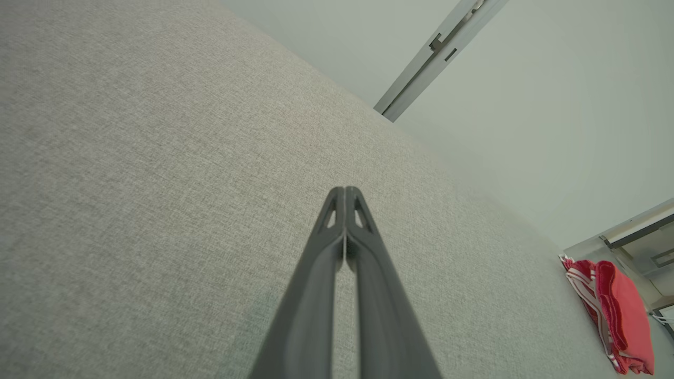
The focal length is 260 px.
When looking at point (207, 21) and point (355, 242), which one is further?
point (207, 21)

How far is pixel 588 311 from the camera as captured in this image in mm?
407

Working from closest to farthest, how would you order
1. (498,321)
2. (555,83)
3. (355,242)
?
1. (355,242)
2. (498,321)
3. (555,83)

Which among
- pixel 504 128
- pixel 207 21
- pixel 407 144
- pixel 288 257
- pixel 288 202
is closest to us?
pixel 288 257

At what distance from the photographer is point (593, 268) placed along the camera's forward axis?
0.416 meters

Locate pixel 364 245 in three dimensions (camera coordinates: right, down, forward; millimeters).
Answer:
(8, 18, 71)

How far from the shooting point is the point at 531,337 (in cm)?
26.8

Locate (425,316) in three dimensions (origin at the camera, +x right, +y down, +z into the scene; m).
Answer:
(0.072, 0.110, 0.205)

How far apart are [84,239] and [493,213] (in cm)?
48.8

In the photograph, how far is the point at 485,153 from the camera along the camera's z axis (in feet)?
2.573

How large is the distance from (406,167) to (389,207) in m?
0.096

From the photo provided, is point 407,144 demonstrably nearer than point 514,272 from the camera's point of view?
No

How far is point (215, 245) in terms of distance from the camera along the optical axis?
153 millimetres

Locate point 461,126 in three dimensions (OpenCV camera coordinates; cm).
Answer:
(36.0, -15.8, 73.7)

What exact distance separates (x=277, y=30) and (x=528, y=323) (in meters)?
0.731

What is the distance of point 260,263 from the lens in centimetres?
16.1

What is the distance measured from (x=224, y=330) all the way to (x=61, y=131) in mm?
148

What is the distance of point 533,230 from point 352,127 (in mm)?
465

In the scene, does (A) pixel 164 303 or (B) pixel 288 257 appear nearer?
(A) pixel 164 303

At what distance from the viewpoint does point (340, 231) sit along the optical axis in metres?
0.077

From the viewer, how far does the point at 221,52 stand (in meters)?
0.272

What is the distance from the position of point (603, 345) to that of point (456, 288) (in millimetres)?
360

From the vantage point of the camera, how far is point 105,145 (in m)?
0.149
